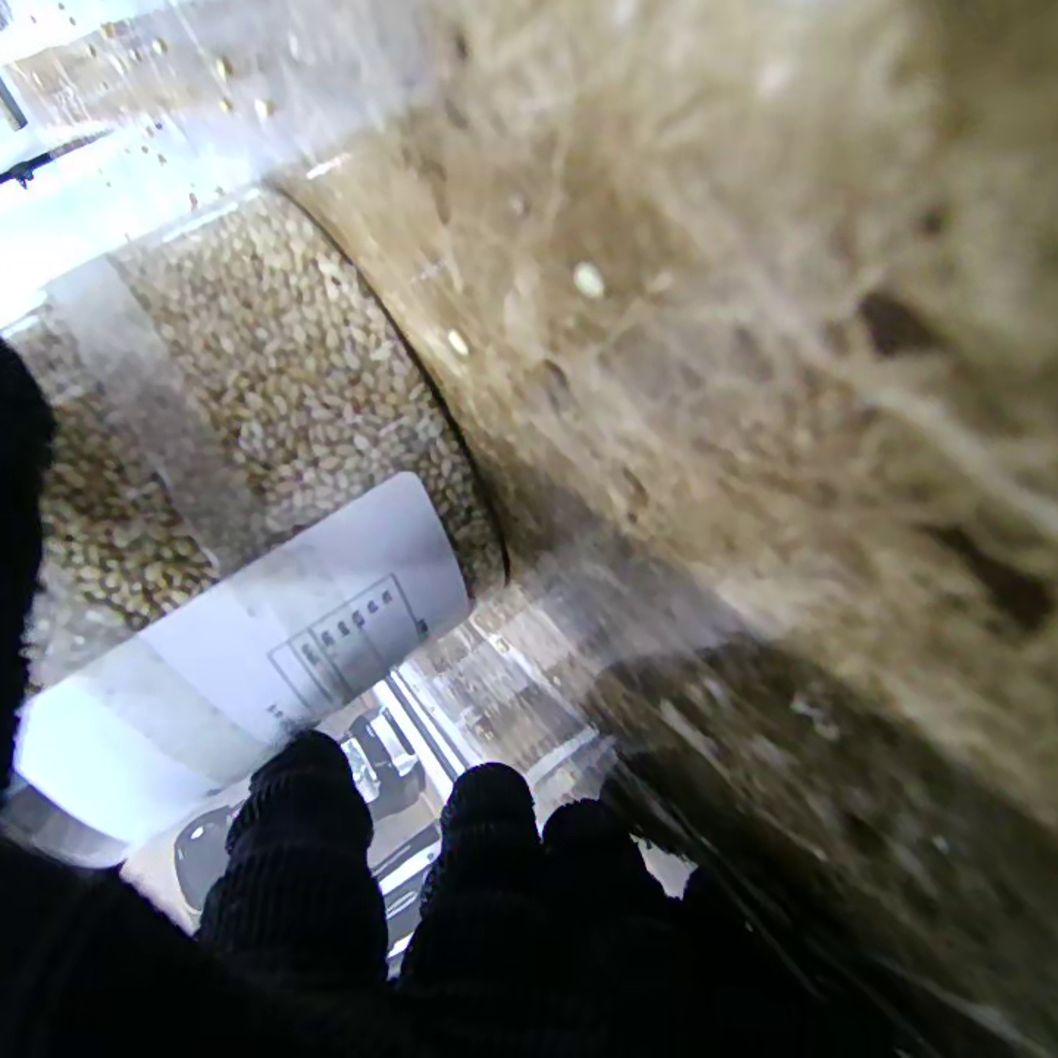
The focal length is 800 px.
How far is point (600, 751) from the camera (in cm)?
14.6
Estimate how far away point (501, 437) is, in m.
0.097
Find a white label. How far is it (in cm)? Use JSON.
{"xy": [171, 717], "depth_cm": 9.9}
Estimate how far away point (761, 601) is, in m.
0.067
